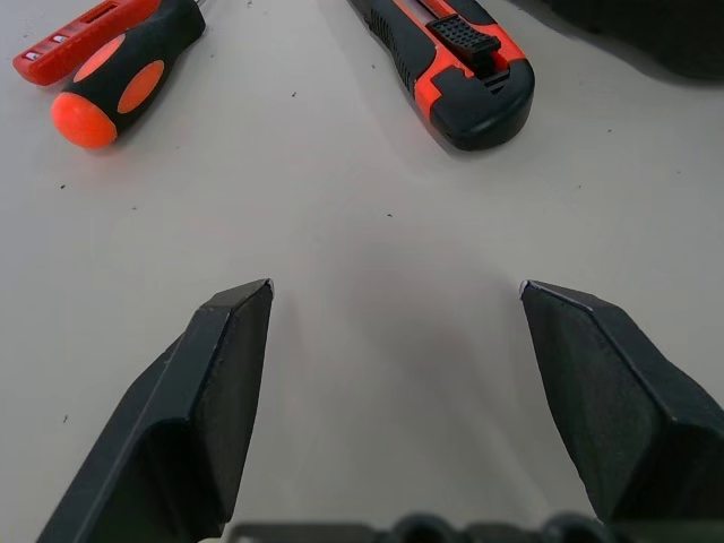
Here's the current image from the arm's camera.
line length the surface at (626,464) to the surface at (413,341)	2.1 inches
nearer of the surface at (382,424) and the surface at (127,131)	the surface at (382,424)
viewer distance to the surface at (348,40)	6.8 inches
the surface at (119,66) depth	6.2 inches
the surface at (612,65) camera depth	5.8 inches
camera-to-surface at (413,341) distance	4.3 inches
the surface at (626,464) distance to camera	2.5 inches
